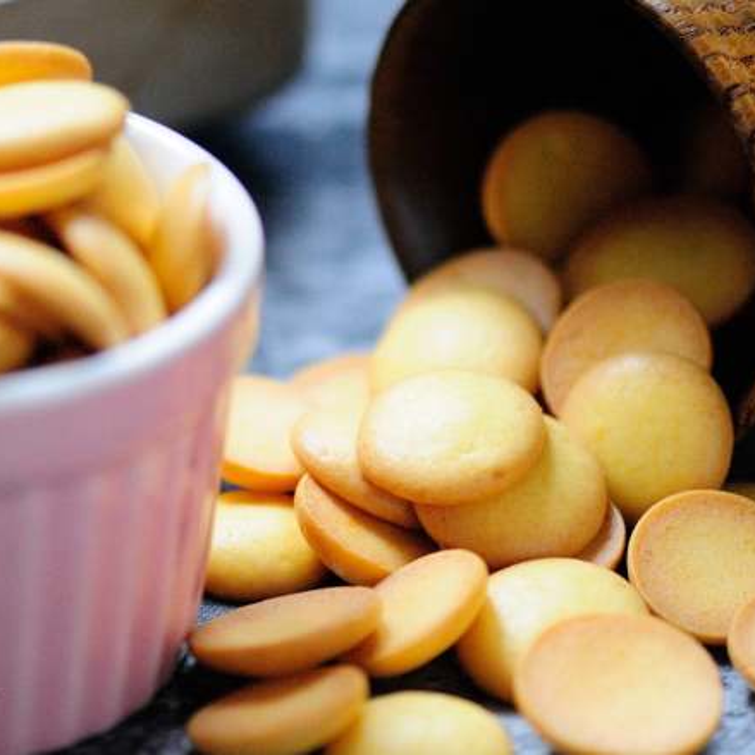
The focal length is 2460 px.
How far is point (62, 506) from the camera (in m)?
0.325
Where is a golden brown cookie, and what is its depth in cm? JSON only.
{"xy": [451, 437], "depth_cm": 37.9}
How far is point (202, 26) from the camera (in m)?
0.491
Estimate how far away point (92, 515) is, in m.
0.329
